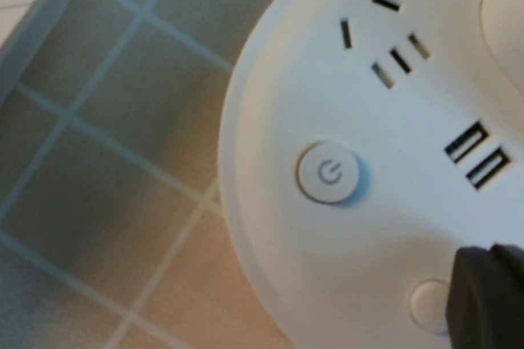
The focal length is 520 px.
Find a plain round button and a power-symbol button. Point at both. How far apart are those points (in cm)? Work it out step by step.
Plain round button: pixel (427, 303), depth ≈ 12.6 cm
Power-symbol button: pixel (329, 172), depth ≈ 12.6 cm
Gap across the image ≈ 4.0 cm
Depth gap = 12.6 − 12.6 = 0.0 cm
Total distance = √(gap across the image² + depth gap²) = √(4.0² + 0.0²) = 4.0 cm
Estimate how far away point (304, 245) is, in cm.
12.6
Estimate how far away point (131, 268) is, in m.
0.15
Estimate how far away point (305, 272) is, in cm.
12.6
